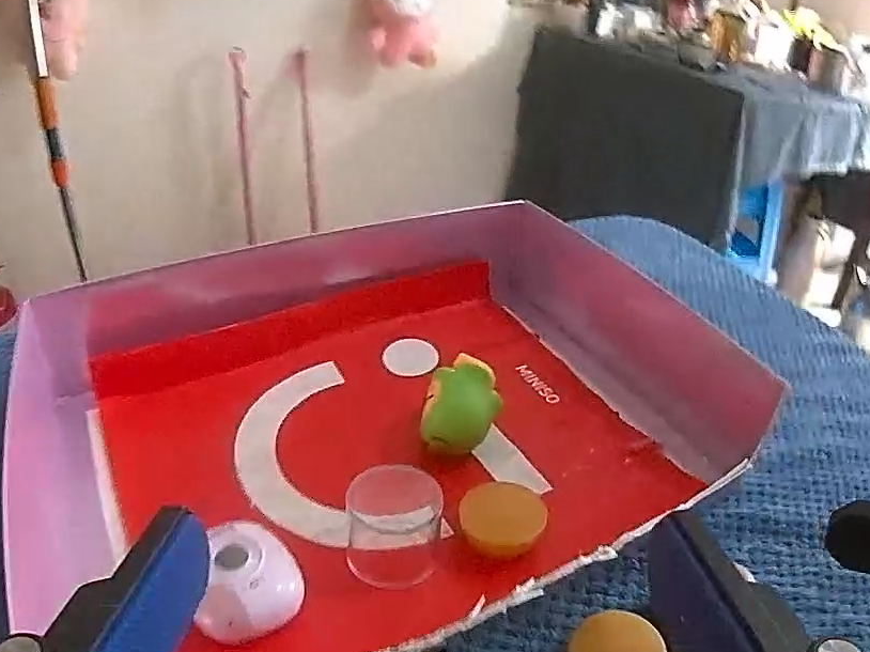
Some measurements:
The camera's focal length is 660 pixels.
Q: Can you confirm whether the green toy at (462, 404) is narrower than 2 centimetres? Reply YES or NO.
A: NO
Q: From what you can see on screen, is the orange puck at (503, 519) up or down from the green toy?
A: down
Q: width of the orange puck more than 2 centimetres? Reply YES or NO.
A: YES
